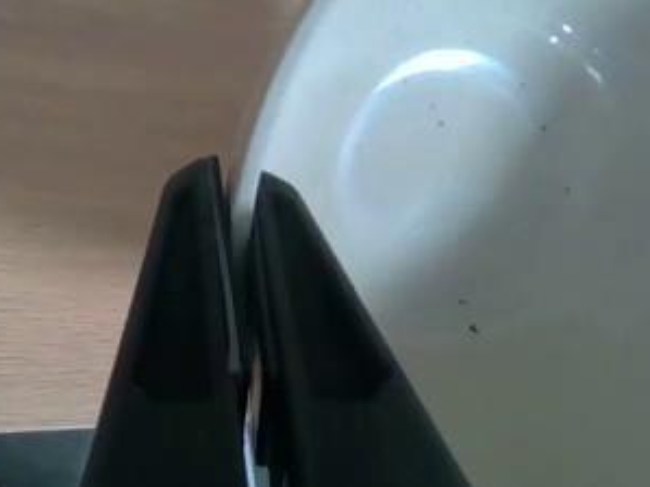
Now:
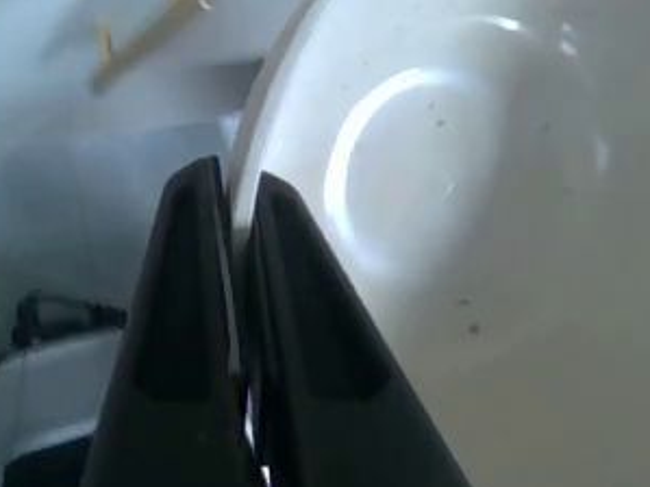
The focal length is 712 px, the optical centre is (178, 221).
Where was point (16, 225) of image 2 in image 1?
out of view
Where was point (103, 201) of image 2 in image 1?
hidden
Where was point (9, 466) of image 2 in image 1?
out of view
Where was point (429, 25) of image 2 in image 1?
moved
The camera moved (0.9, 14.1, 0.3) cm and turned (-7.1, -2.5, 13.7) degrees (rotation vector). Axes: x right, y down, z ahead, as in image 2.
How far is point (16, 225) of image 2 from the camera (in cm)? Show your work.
In image 1: out of view, so can't triangulate
Depth ~ 90.6 cm
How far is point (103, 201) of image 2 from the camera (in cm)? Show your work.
In image 1: hidden, so can't triangulate
Depth ~ 95.1 cm
